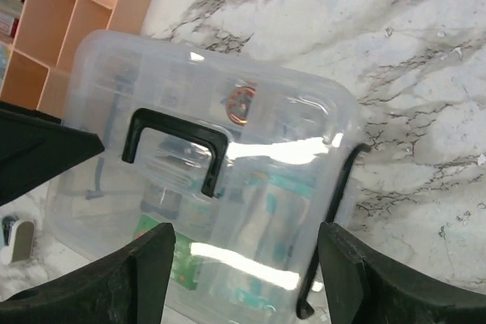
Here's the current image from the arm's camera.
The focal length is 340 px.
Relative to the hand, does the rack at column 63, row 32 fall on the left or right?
Left.
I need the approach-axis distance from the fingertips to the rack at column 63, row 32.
Approximately 30.0 cm.
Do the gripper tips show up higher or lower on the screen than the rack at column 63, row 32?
Lower.
